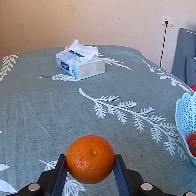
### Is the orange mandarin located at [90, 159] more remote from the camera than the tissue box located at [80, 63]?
No

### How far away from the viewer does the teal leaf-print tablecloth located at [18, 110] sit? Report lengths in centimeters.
27.6

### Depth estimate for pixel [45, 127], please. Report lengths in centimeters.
24.3

